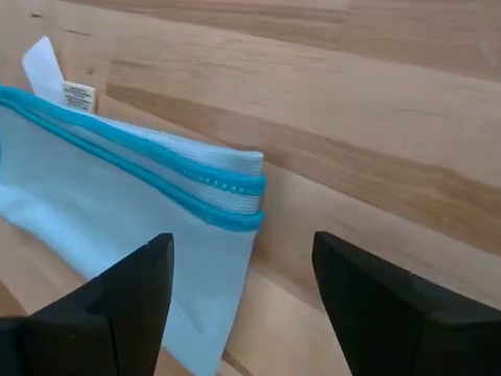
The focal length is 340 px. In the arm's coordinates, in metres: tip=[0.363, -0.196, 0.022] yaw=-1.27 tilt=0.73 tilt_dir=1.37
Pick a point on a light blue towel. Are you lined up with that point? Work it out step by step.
Light blue towel: at (100, 182)
Where the gripper would land, going straight down: (288, 236)
Offset right in the image ~ -0.107 m
Offset up in the image ~ 0.021 m
Image right, in the arm's axes = (cos(yaw), sin(yaw)) = (cos(-1.27), sin(-1.27)) = (0.296, -0.955)
Image up, in the arm's axes = (-sin(yaw), cos(yaw)) = (0.955, 0.296)
Move = offset right * image right + offset up * image up = -0.107 * (0.296, -0.955) + 0.021 * (0.955, 0.296) = (-0.012, 0.108) m
Goal = tip + move = (0.363, -0.196) + (-0.012, 0.108) = (0.351, -0.088) m
Distance to move = sqrt((-0.012)**2 + 0.108**2) = 0.109 m
Lined up (within 0.02 m)? 0.109 >= 0.02, so no
